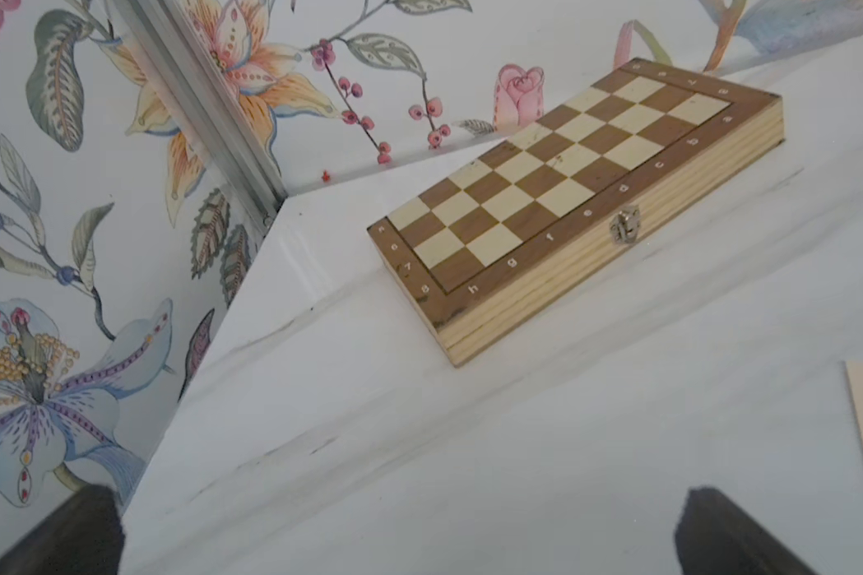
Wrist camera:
Lining my fingers up with the checkered wooden chessboard box at (574, 191) takes a sideways move of 9.5 centimeters right.
Ignoring sideways offset, the checkered wooden chessboard box at (574, 191) is ahead of the fingertips along the gripper's pointing direction by 23.5 centimeters.
